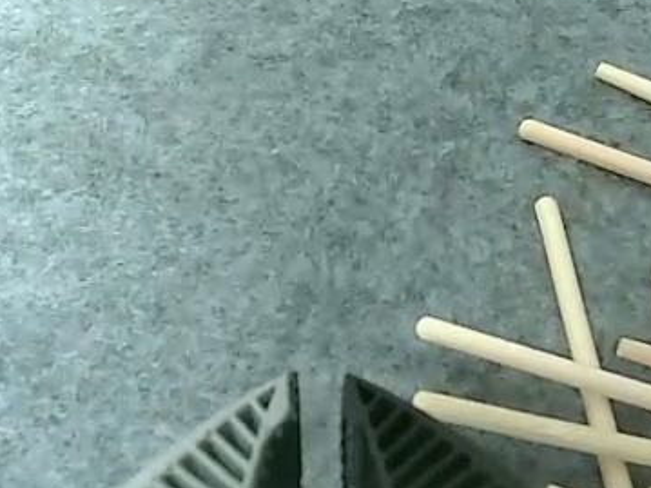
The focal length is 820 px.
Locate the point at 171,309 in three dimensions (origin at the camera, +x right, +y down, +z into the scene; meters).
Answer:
(-0.037, 0.016, 0.201)

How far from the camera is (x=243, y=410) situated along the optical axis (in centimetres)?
12.2

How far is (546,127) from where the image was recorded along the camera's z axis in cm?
21.5

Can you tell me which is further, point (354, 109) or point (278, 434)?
point (354, 109)

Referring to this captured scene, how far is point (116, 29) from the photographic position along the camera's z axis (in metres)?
0.24

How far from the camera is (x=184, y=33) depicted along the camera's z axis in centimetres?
24.0

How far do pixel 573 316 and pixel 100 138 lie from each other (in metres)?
0.13

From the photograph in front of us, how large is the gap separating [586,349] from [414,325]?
40mm

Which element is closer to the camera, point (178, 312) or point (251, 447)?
point (251, 447)

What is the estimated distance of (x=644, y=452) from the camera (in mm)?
173

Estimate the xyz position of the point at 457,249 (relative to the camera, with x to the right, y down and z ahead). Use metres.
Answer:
(0.033, 0.001, 0.204)

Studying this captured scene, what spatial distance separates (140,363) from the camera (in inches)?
7.68

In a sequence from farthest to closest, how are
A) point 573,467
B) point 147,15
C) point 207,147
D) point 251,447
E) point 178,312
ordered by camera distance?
point 147,15, point 207,147, point 178,312, point 573,467, point 251,447

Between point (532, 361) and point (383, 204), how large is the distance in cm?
5.6

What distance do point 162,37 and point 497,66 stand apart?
0.10 meters

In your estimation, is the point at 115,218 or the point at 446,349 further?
the point at 115,218

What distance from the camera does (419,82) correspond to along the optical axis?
228 millimetres

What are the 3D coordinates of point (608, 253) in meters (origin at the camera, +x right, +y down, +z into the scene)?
(0.071, 0.002, 0.201)

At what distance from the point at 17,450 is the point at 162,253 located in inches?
2.22

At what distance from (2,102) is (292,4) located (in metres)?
0.09

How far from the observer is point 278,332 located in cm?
19.7

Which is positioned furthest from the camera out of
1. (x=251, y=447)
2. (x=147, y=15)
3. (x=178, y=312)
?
(x=147, y=15)

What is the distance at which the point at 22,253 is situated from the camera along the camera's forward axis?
0.21m
